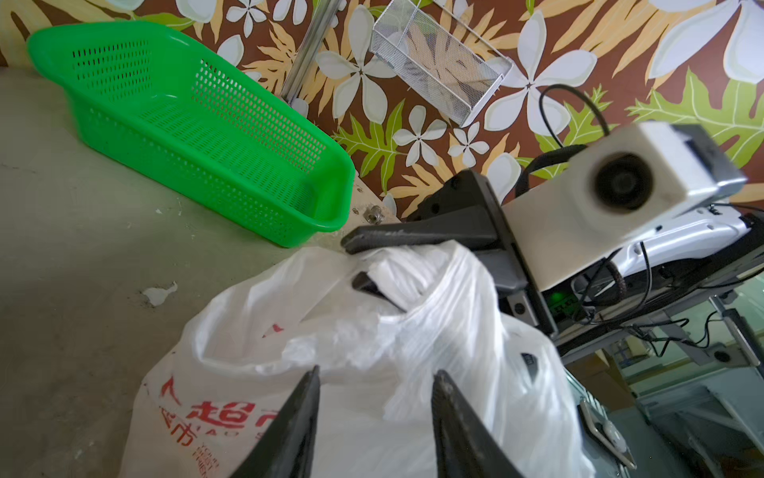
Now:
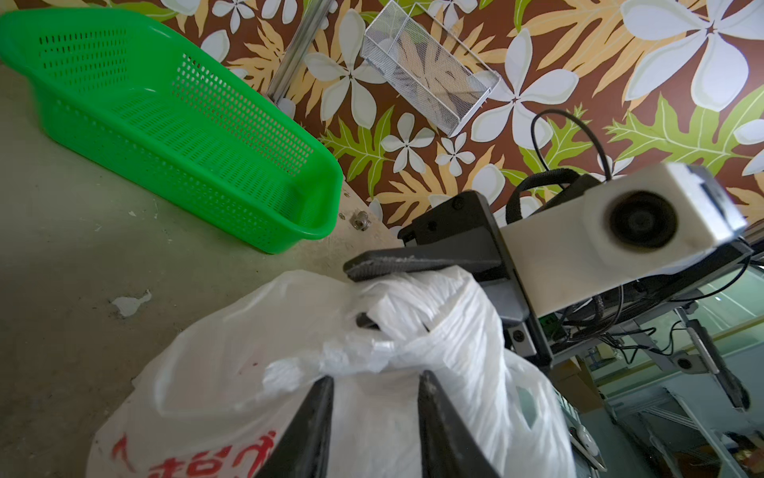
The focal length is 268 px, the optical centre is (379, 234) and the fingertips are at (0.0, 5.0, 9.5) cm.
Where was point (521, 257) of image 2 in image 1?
[520, 232]
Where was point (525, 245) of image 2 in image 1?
[524, 220]
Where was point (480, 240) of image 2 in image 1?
[475, 216]
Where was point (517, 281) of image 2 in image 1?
[515, 253]
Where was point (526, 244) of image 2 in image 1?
[525, 219]
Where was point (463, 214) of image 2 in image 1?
[462, 193]
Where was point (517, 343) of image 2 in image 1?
[518, 315]
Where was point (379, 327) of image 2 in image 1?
[379, 290]
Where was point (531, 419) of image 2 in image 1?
[532, 376]
